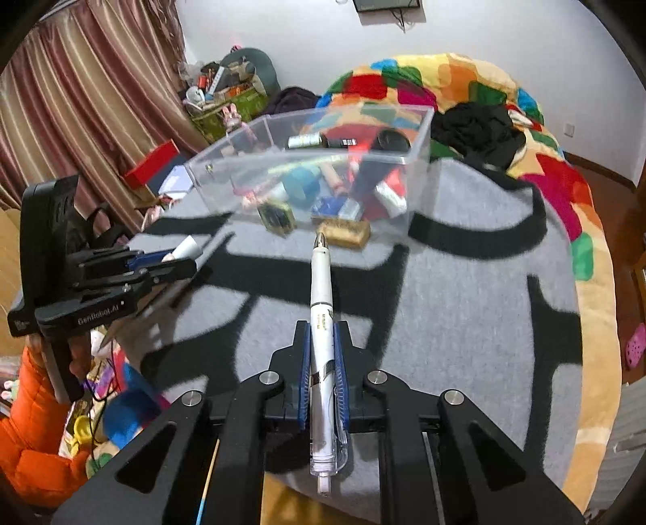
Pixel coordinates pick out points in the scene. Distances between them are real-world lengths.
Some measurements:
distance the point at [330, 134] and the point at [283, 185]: 6.0 in.
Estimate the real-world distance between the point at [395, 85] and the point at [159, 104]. 66.6 in.
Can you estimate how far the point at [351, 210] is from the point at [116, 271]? 8.7 in.
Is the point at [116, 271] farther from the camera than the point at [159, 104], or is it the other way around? The point at [159, 104].
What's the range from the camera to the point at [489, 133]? 18.1 in.
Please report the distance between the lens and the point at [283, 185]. 8.4 in.
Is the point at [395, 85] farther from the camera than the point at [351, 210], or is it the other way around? The point at [395, 85].
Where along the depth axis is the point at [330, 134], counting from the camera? 12.2 in.
